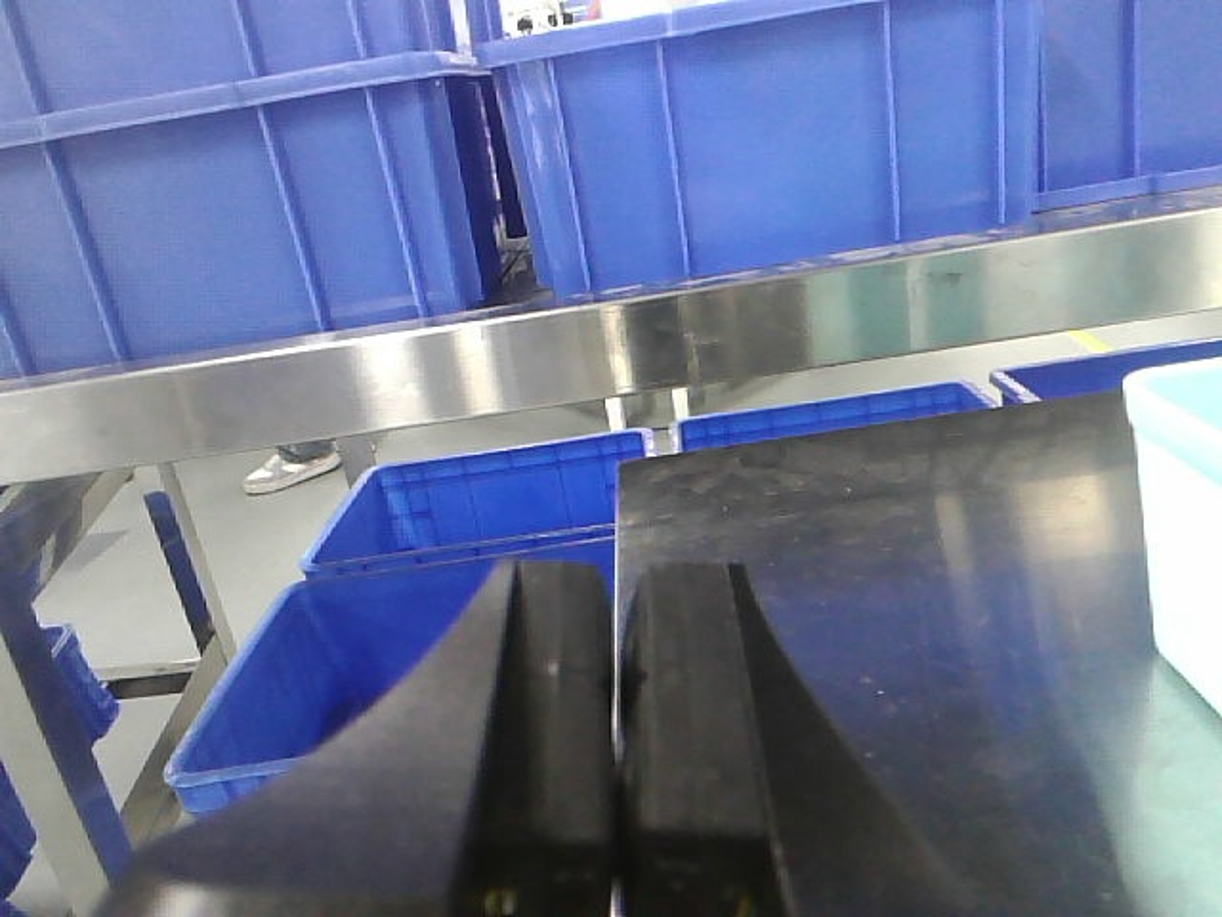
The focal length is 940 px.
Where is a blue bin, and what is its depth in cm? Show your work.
Location: (736, 134)
Endpoints: (518, 171), (1036, 87)
Span in pixels = sqrt((1036 - 518)^2 + (171 - 87)^2) = 525 px
True span: about 32.0 cm
Depth = focal length * true span / span in pixels = 940 * 32.0 / 525 = 57.3 cm
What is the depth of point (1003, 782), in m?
0.31
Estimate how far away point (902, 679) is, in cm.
36.1
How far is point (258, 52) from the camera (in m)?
0.57
